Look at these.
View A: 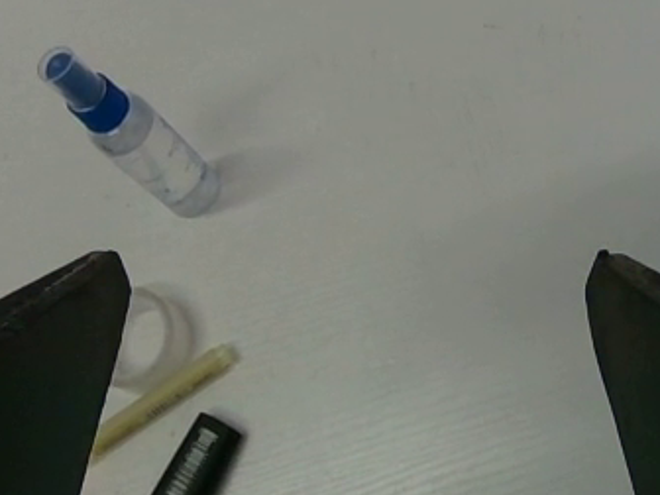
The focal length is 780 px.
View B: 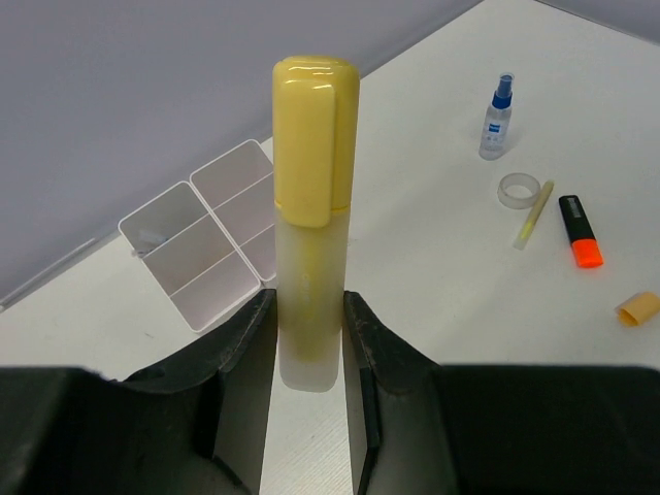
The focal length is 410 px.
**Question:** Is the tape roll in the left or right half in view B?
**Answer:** Right

